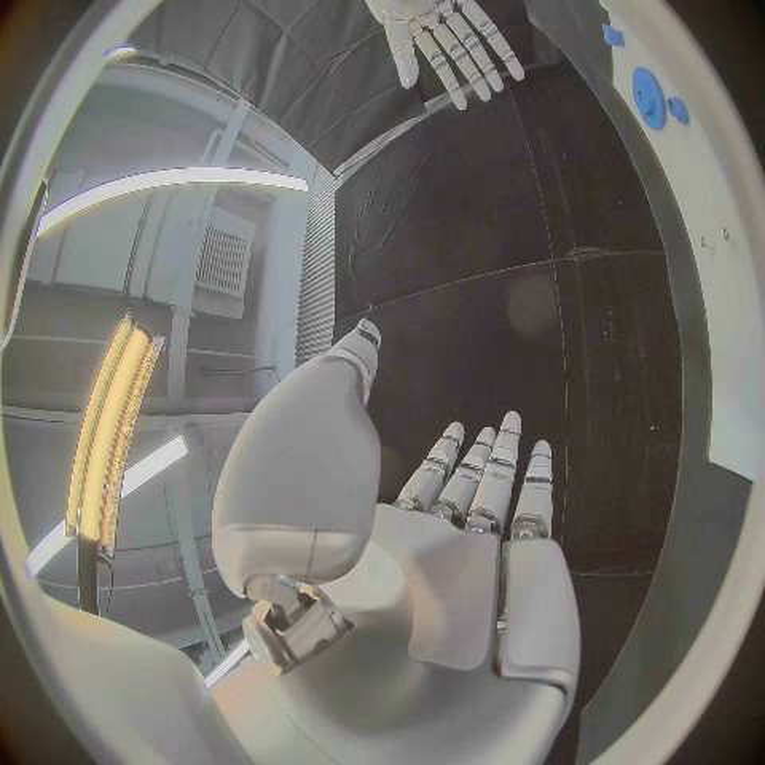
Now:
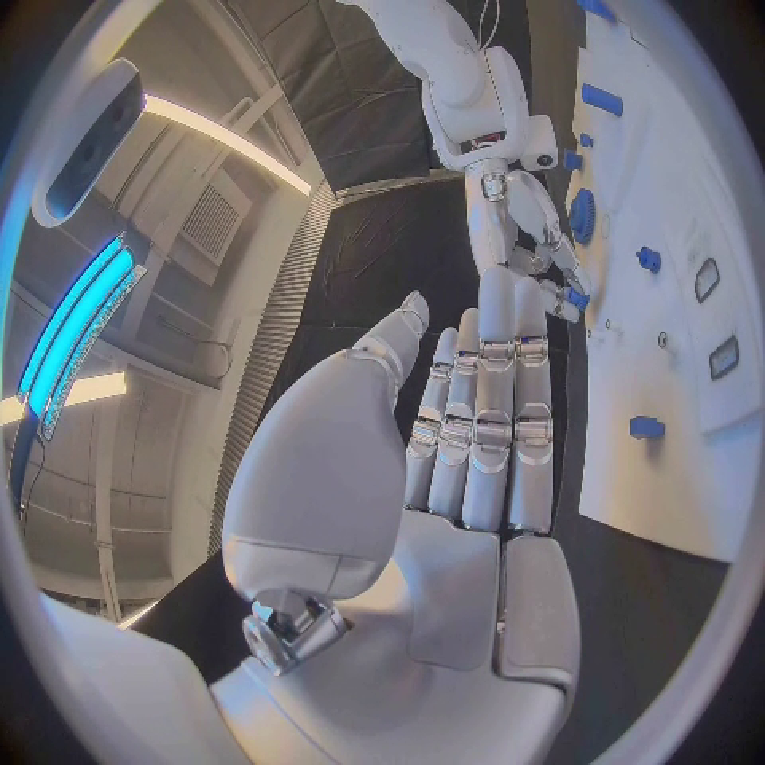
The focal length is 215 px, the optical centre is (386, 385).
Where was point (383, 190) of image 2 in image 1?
[381, 146]
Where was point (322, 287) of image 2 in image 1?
[349, 272]
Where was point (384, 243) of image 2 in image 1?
[401, 199]
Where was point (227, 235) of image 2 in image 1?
[241, 265]
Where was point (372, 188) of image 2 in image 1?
[369, 150]
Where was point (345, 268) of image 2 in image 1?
[367, 242]
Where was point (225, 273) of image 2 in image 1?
[250, 300]
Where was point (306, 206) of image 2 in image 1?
[308, 200]
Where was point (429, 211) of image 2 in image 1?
[438, 146]
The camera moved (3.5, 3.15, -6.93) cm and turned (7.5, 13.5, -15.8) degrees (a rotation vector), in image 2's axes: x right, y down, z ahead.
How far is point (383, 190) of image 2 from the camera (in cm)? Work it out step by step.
Same point in image 1: (381, 146)
Lens distortion: too large to triangulate
Depth by eye ≈ 113.3 cm
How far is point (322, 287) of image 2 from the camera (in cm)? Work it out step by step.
Same point in image 1: (349, 272)
Lens distortion: too large to triangulate
Depth by eye ≈ 114.6 cm
